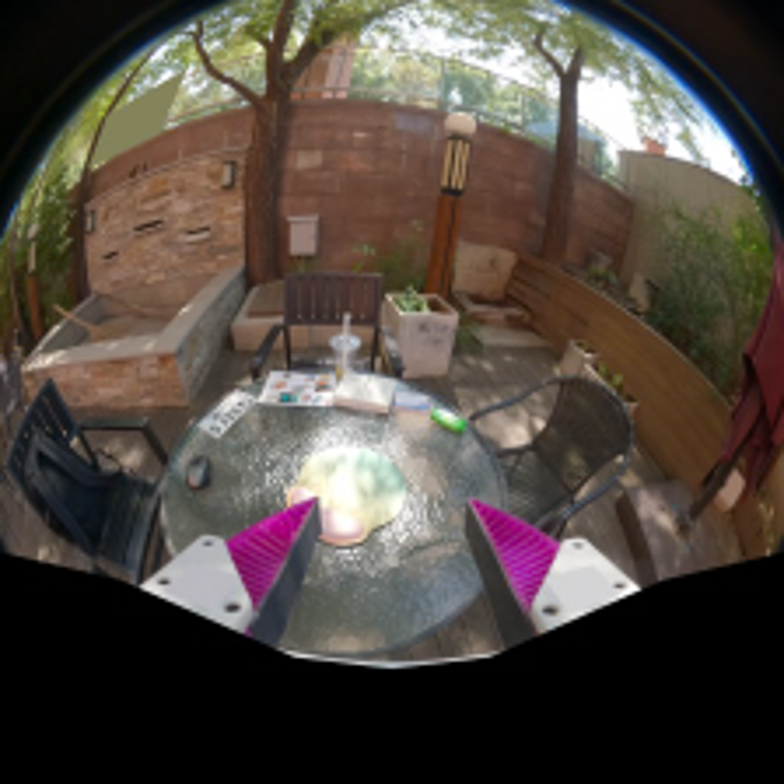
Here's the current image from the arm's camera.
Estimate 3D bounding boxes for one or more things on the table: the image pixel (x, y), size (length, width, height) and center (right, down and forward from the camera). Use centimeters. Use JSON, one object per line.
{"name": "black computer mouse", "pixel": [197, 474], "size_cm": [7.2, 5.7, 2.9], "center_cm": [-41.0, 17.7, 54.5]}
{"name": "iridescent round placemat", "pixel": [358, 491], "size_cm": [21.8, 21.2, 2.0], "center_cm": [-8.8, 18.8, 59.3]}

